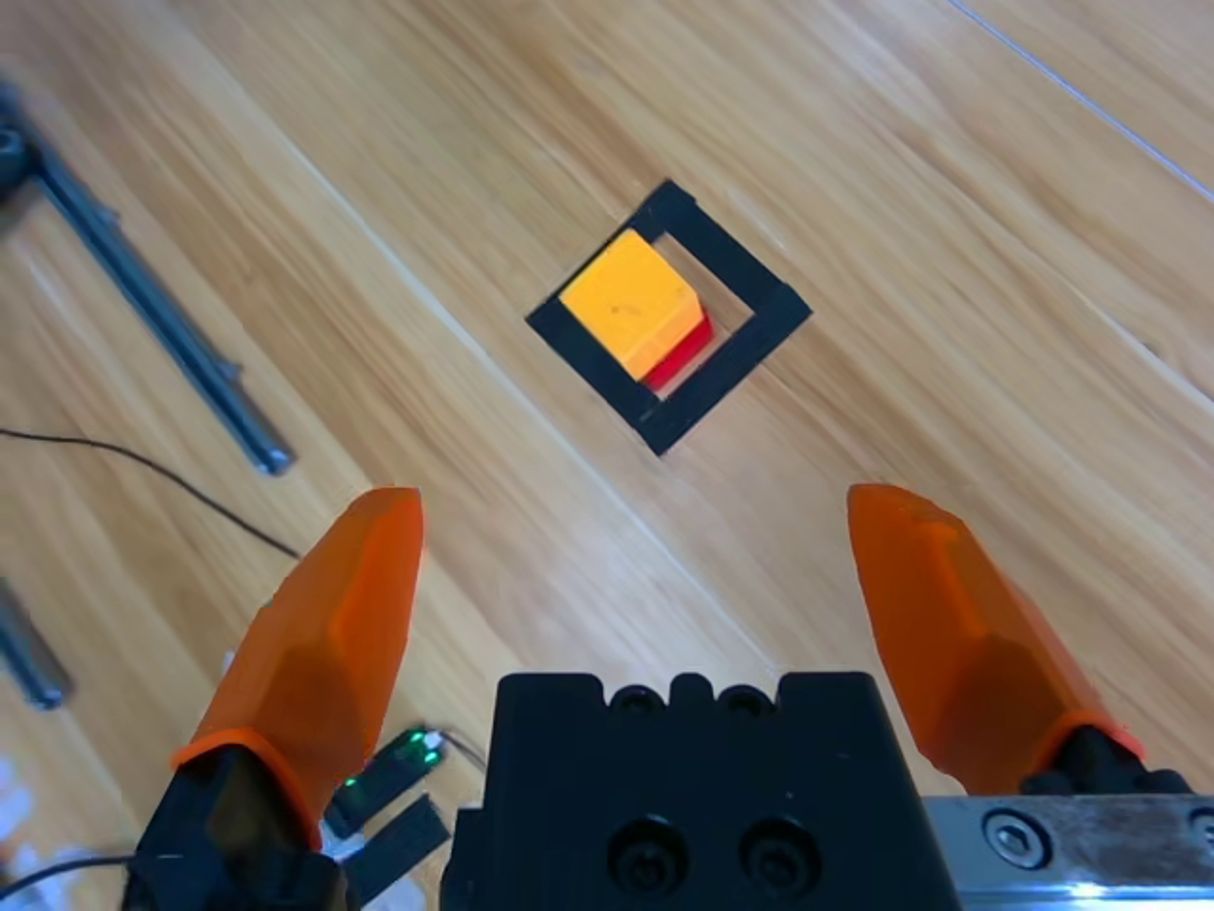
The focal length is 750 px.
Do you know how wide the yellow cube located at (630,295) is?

4.7 centimetres

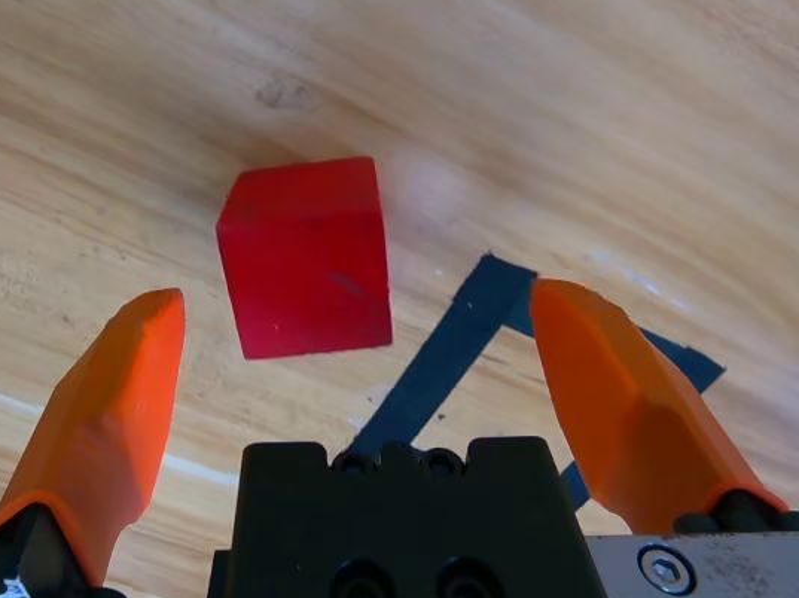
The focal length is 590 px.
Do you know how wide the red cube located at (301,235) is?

3.9 centimetres

